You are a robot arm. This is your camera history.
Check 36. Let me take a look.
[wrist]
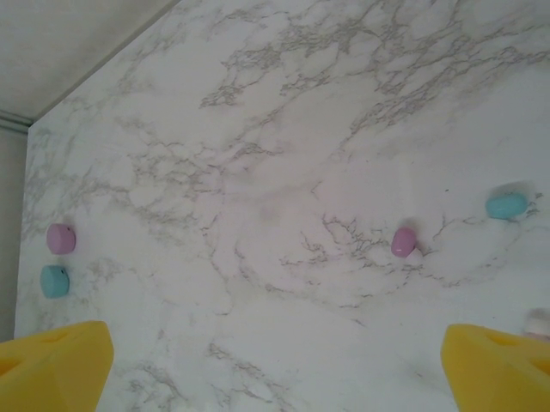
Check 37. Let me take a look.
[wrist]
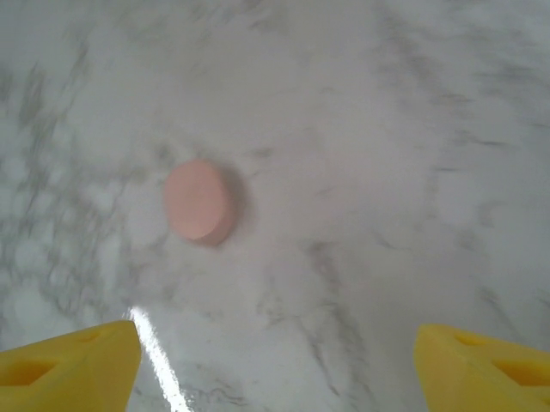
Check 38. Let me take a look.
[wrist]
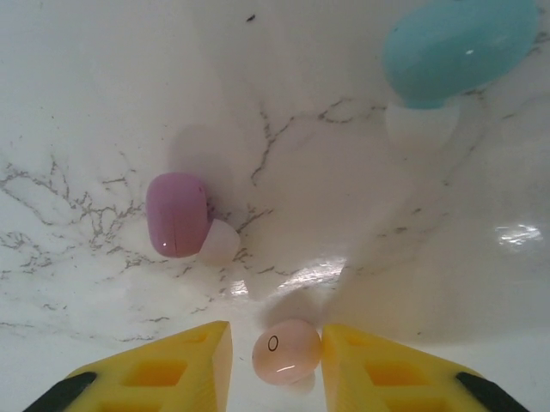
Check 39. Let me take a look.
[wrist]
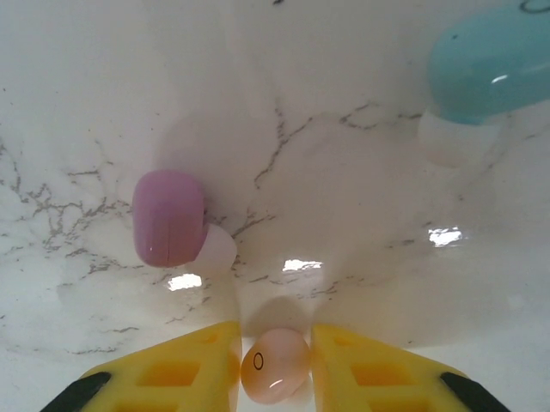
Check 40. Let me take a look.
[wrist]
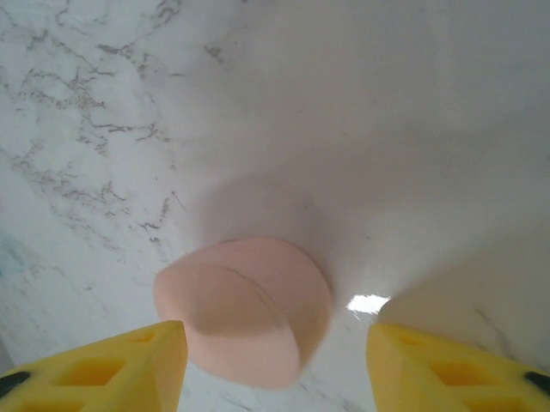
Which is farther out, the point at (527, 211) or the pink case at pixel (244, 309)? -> the pink case at pixel (244, 309)
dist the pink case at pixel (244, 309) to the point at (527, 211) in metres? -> approx. 0.064 m
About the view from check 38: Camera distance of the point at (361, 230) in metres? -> approx. 0.080 m
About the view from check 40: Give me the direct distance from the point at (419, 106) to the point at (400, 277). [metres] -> approx. 0.041 m
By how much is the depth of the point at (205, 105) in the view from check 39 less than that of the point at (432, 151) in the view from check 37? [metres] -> 0.156 m
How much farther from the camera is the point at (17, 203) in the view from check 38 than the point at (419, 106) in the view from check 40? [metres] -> 0.039 m
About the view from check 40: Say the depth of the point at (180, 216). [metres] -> approx. 0.130 m
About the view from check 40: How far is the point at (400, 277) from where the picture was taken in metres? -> approx. 0.084 m
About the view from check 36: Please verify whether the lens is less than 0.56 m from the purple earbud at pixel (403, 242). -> yep
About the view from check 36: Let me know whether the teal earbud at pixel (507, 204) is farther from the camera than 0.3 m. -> nope
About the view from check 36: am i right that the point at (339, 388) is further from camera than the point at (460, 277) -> yep
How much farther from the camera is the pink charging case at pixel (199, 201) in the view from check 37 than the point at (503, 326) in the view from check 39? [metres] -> 0.138 m
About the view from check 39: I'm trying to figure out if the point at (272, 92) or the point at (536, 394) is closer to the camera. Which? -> the point at (272, 92)
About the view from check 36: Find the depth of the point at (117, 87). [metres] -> approx. 0.525 m
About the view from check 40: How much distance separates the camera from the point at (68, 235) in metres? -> approx. 0.206 m
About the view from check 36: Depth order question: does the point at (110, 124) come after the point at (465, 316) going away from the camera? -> yep
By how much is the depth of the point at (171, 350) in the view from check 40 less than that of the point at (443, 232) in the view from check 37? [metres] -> 0.119 m
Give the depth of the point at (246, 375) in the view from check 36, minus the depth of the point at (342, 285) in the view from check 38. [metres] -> 0.226 m
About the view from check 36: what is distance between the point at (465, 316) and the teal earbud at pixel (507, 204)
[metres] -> approx. 0.075 m
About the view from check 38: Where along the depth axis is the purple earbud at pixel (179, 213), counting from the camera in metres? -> approx. 0.077 m
